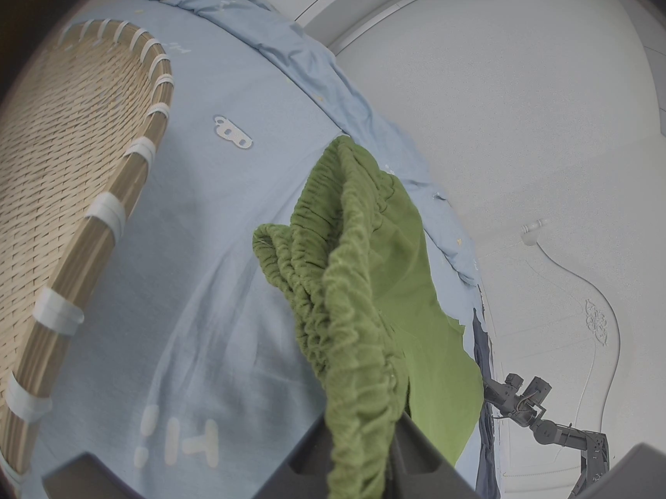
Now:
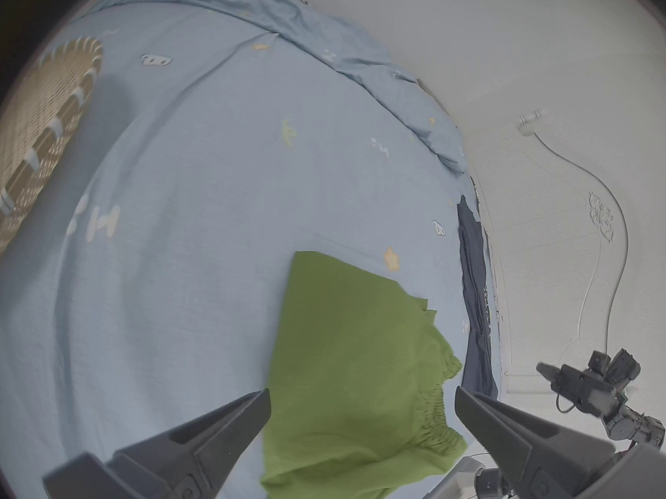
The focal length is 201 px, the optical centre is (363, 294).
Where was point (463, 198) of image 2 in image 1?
[474, 311]
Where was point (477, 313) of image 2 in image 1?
[486, 428]
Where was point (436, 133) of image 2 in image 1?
[460, 253]
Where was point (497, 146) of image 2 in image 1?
[502, 254]
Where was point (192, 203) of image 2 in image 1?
[301, 407]
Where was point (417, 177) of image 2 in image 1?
[449, 307]
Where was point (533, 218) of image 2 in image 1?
[533, 327]
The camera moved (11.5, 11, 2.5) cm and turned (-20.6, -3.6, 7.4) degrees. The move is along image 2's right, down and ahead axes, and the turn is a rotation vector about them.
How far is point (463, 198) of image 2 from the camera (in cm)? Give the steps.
Same point in image 1: (474, 311)
Lens distortion: too large to triangulate
Estimated depth ≈ 69.2 cm
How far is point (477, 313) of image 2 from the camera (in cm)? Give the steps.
Same point in image 1: (486, 428)
Lens distortion: too large to triangulate
Estimated depth ≈ 53.9 cm
